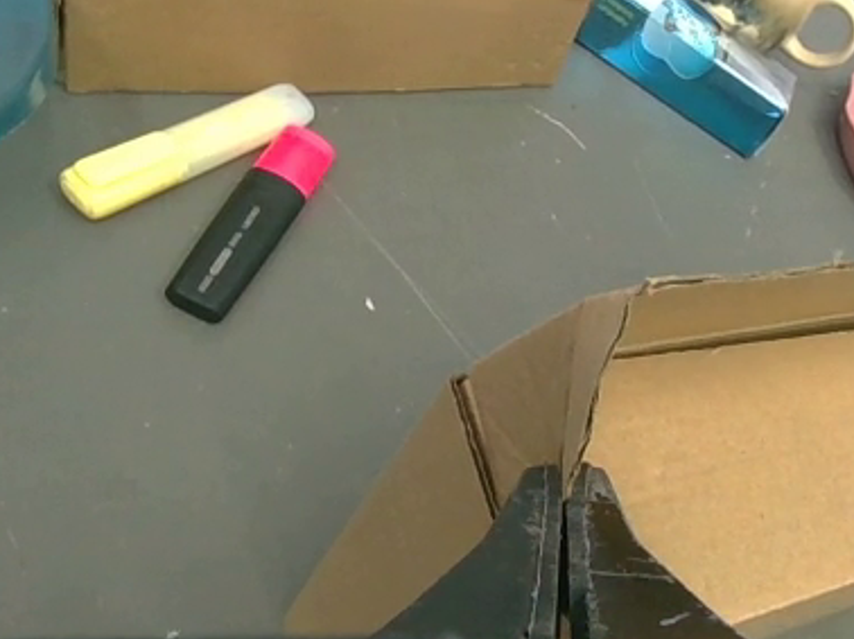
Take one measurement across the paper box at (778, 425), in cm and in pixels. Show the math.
Actual size ≈ 7.4 cm
Opposite edges: (765, 275), (795, 620)
Apparent size = sqrt((795 - 765)^2 + (620 - 275)^2) = 346 px
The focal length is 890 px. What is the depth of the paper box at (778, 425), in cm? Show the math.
Distance = focal length * actual size / apparent size = 890 * 7.4 / 346 = 19.0 cm
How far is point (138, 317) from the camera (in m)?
0.340
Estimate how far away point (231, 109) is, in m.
0.391
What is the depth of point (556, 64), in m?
0.504
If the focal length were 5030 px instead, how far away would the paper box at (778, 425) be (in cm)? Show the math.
Distance = focal length * actual size / apparent size = 5030 * 7.4 / 346 = 107.6 cm
